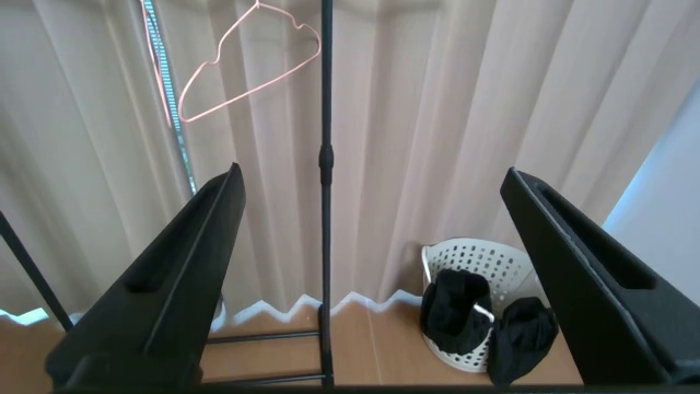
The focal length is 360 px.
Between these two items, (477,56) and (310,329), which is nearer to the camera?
(477,56)

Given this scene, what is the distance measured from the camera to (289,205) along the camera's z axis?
1137 millimetres

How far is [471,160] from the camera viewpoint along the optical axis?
1075 millimetres

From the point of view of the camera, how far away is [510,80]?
36.34 inches

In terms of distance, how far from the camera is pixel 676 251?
1049 millimetres

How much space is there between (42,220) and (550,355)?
1.814 metres

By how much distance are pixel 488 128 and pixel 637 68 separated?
0.409 m

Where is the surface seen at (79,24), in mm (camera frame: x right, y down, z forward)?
(-575, -366, 750)

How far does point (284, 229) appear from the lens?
117.3 centimetres

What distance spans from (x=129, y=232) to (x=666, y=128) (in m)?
1.631

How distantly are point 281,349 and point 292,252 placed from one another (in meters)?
0.364

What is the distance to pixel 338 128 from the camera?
954 mm

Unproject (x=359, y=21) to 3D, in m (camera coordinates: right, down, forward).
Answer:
(0.024, -0.402, 0.815)

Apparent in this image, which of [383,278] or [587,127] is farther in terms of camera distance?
[383,278]

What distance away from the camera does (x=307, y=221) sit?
1199 millimetres

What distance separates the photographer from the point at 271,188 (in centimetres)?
104.6

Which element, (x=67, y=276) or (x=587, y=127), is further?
(x=67, y=276)

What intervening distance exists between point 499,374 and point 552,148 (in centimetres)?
71.6

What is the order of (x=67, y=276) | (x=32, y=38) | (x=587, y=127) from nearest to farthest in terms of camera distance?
(x=32, y=38) → (x=587, y=127) → (x=67, y=276)

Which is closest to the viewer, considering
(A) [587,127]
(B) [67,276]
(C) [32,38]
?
(C) [32,38]

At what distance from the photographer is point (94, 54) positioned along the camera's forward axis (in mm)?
792

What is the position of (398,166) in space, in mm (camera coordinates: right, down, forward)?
(147, -88, 1053)

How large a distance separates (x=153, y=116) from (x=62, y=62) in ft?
0.654
